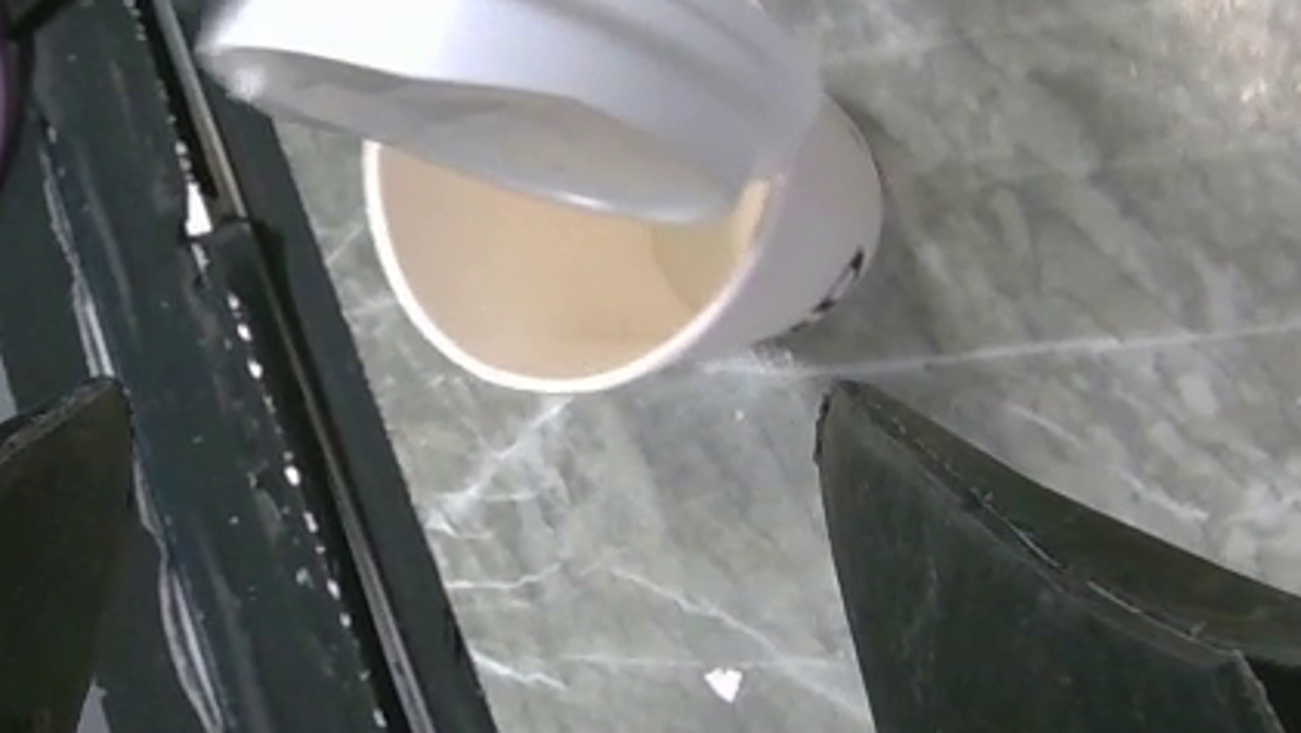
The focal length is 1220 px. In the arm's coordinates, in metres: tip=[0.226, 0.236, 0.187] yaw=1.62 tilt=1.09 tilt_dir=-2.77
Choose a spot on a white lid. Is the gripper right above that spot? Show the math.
White lid: at (458, 20)
Where the gripper would land: (885, 407)
Offset right in the picture ≈ 0.008 m, ignoring height (the point only appears left of the landing spot because of the viewpoint)
Offset up in the picture ≈ 0.044 m
Picture right, in the arm's axes = (cos(yaw), sin(yaw)) = (cos(1.62), sin(1.62)) = (-0.049, 0.999)
Picture up, in the arm's axes = (-sin(yaw), cos(yaw)) = (-0.999, -0.049)
Move = offset right * picture right + offset up * picture up = 0.008 * (-0.049, 0.999) + 0.044 * (-0.999, -0.049) = (-0.044, 0.006) m
Target = tip + move = (0.226, 0.236) + (-0.044, 0.006) = (0.182, 0.242) m
Distance to move = sqrt((-0.044)^2 + 0.006^2) = 0.044 m
Lined up (within 0.02 m)? 0.044 >= 0.02, so no
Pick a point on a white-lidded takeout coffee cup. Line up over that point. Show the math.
White-lidded takeout coffee cup: at (625, 190)
Where the gripper would land: (885, 407)
Offset right in the picture ≈ 0.009 m, ignoring height (the point only appears left of the landing spot because of the viewpoint)
Offset up in the picture ≈ 0.031 m
Picture right, in the arm's axes = (cos(yaw), sin(yaw)) = (cos(1.62), sin(1.62)) = (-0.049, 0.999)
Picture up, in the arm's axes = (-sin(yaw), cos(yaw)) = (-0.999, -0.049)
Move = offset right * picture right + offset up * picture up = 0.009 * (-0.049, 0.999) + 0.031 * (-0.999, -0.049) = (-0.031, 0.007) m
Target = tip + move = (0.226, 0.236) + (-0.031, 0.007) = (0.195, 0.243) m
Distance to move = sqrt((-0.031)^2 + 0.007^2) = 0.032 m
Already lined up (within 0.02 m)? 0.032 >= 0.02, so no
